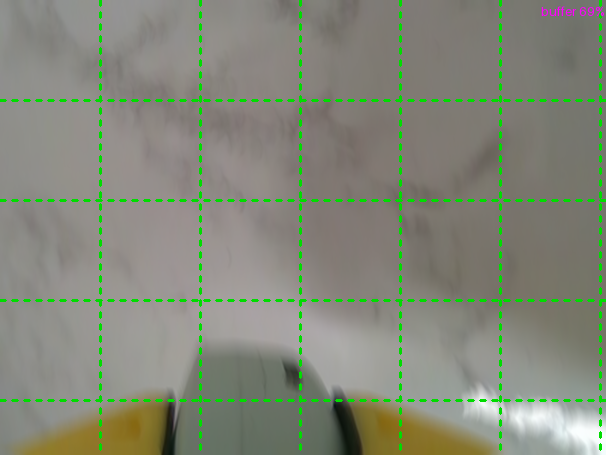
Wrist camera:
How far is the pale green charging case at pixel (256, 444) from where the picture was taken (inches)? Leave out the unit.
2.8
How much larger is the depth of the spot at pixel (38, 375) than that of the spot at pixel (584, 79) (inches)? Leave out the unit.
10.2
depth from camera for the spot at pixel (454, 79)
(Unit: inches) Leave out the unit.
3.9
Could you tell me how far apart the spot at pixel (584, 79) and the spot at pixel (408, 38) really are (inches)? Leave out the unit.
1.3
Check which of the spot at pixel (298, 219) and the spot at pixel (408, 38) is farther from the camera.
spot at pixel (298, 219)
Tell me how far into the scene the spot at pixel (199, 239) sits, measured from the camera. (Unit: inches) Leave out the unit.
6.7
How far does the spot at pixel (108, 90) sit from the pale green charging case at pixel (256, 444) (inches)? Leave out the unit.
6.0
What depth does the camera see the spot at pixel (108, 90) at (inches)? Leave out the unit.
7.2
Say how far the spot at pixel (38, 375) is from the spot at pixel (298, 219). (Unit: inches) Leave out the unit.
11.5
